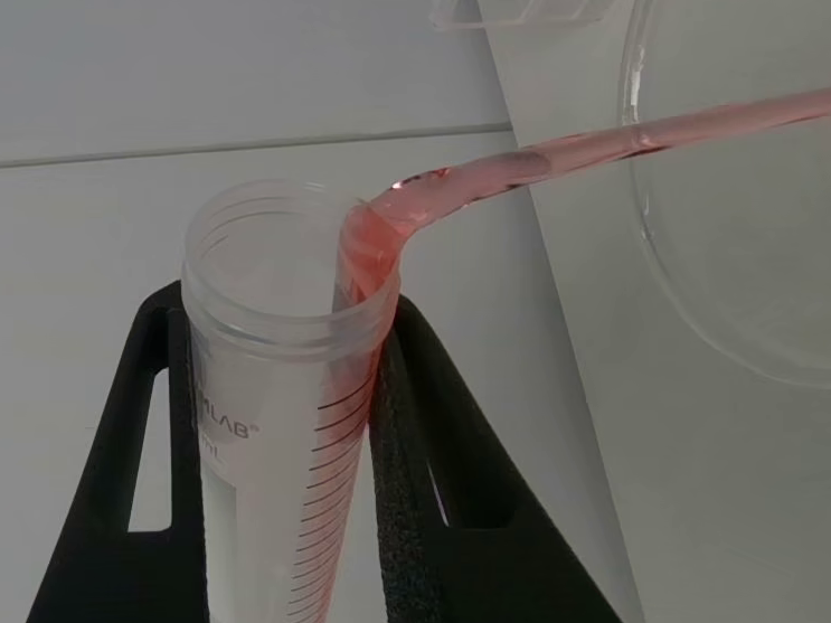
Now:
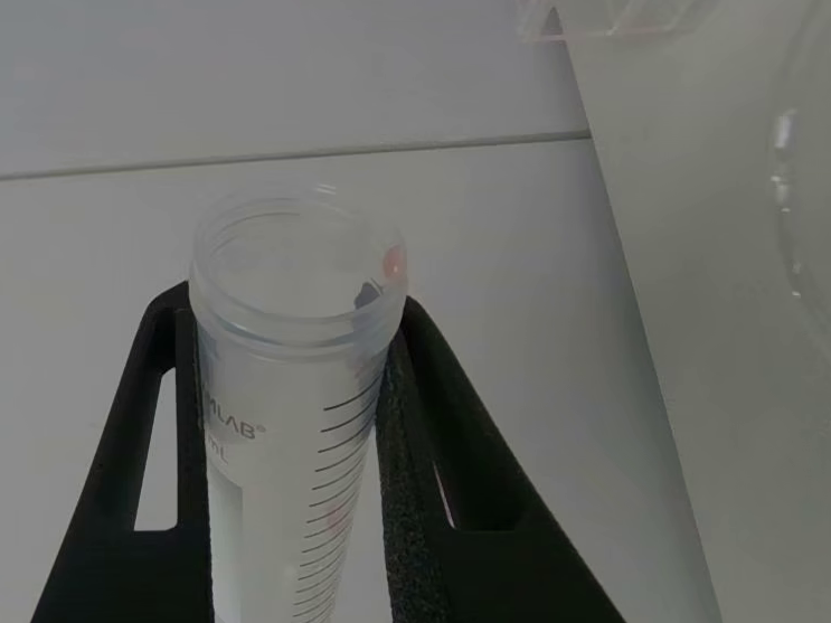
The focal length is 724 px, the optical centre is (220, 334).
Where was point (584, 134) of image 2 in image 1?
[506, 126]
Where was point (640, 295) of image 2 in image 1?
[560, 281]
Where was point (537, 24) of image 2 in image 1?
[448, 11]
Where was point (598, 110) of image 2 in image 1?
[519, 100]
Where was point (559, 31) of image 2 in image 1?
[477, 19]
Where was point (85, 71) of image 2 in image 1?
[13, 61]
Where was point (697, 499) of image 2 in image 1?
[615, 478]
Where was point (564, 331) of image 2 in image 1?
[488, 317]
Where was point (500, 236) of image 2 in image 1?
[426, 225]
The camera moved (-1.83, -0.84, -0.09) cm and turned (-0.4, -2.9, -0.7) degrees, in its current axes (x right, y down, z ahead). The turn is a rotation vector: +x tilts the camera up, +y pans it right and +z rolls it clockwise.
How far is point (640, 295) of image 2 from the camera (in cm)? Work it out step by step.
Match in image 1: (560, 281)
Lens distortion: small
Without the rotation = (560, 281) rotated by (0.4, 2.9, 0.7) degrees = (607, 279)
Shift in x = 607 - 640 = -33 px
Pixels from centre = 607 - 220 = 387 px
Depth = (focal length * move right - pixels from centre * move ahead) / shift = (724 * (-1.83) - 387 * (-0.09)) / (-33) = (-1324.92 - (-34.83)) / (-33) = -1290.09 / (-33) = 39.1 cm
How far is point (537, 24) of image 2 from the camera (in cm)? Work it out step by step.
Match in image 1: (448, 11)
Lens distortion: small
Without the rotation = (448, 11) rotated by (0.4, 2.9, 0.7) degrees = (494, 2)
Shift in x = 494 - 537 = -43 px
Pixels from centre = 494 - 220 = 274 px
Depth = (focal length * move right - pixels from centre * move ahead) / shift = (724 * (-1.83) - 274 * (-0.09)) / (-43) = (-1324.92 - (-24.66)) / (-43) = -1300.26 / (-43) = 30.2 cm
